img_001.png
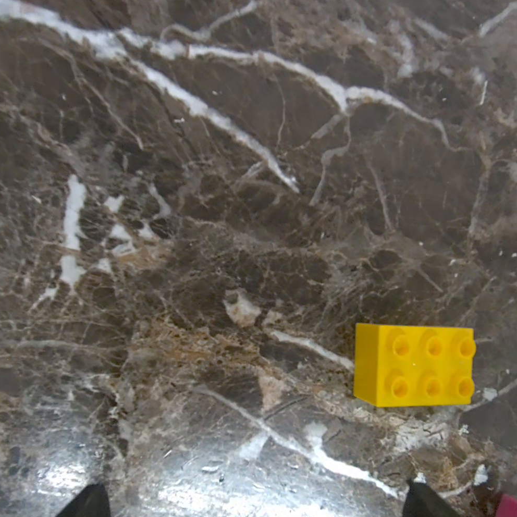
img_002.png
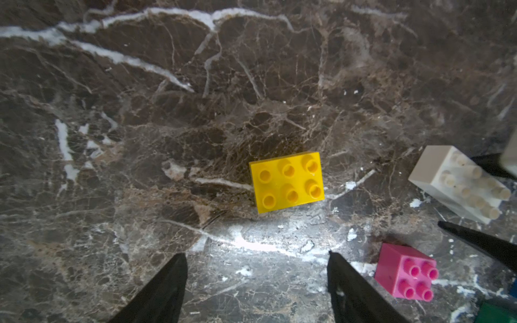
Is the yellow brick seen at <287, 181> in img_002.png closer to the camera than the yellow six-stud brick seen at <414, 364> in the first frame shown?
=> yes
